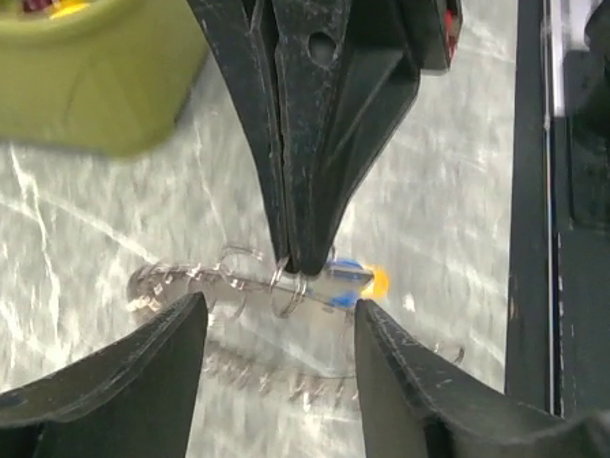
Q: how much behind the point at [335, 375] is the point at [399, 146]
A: 10.3 cm
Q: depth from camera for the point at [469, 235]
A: 43.3 cm
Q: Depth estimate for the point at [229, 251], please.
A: 43.8 cm
